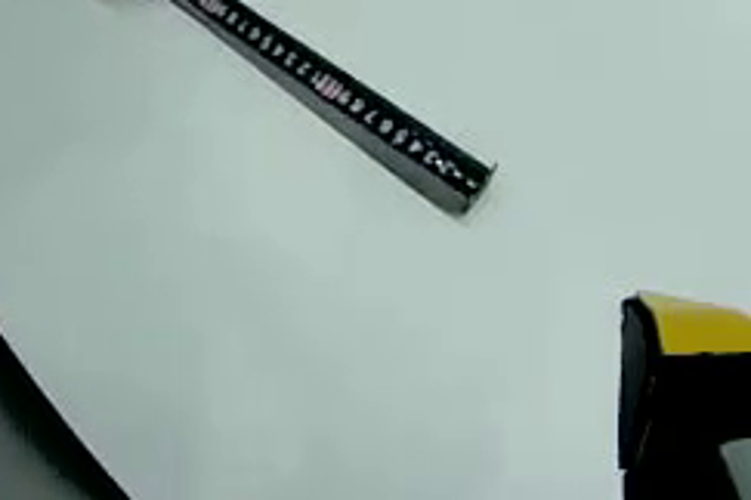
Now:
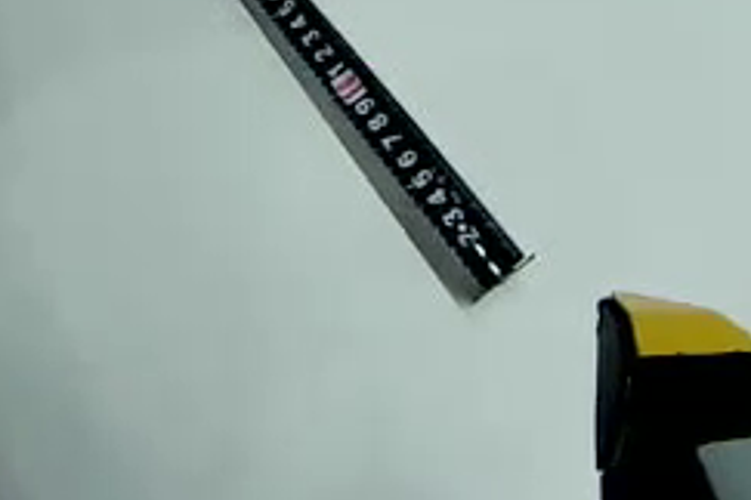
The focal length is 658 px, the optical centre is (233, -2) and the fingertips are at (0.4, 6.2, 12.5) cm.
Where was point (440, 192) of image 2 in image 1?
[416, 142]
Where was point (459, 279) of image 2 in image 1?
[447, 197]
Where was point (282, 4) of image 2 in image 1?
[263, 40]
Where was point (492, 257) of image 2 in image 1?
[468, 176]
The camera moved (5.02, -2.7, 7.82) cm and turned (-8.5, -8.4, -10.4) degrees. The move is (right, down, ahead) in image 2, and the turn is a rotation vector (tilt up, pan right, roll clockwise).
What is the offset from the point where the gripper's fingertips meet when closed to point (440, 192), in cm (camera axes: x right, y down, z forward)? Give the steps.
Match in image 1: (416, 142)
Lens distortion: large, but it mostly cancels out here
Without the rotation = (416, 142) rotated by (8.5, 8.4, 10.4) degrees = (497, 87)
Disparity in y = 87 − 192 = -105 px
Pixels from centre = 87 − (-2) = 89 px
Depth = (focal length × move down − pixels from centre × move ahead) ÷ disparity = (658 × (-2.7) − 89 × 7.82) ÷ (-105) = (-1776.6 − 695.98) ÷ (-105) = -2472.58 ÷ (-105) = 23.5 cm
Right of the camera ≈ 7.9 cm
Down from the camera ≈ 7.5 cm
Offset = (right, down, depth) − fingertips = (7.9, 7.5, 23.5) − (0.4, 6.2, 12.5) = (7.5, 1.3, 11.0) cm
Would closing now pinch that exact spot? no
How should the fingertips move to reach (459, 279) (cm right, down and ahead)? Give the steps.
Match in image 1: (447, 197)
Lens distortion: large, but it mostly cancels out here
Without the rotation = (447, 197) rotated by (8.5, 8.4, 10.4) degrees = (516, 147)
Disparity in y = 147 − 279 = -132 px
Pixels from centre = 147 − (-2) = 149 px
Depth = (focal length × move down − pixels from centre × move ahead) ÷ disparity = (658 × (-2.7) − 149 × 7.82) ÷ (-132) = (-1776.6 − 1165.18) ÷ (-132) = -2941.78 ÷ (-132) = 22.3 cm
Right of the camera ≈ 8.6 cm
Down from the camera ≈ 10.7 cm
Offset = (right, down, depth) − fingertips = (8.6, 10.7, 22.3) − (0.4, 6.2, 12.5) = (8.2, 4.5, 9.8) cm
Would closing now pinch that exact spot? no
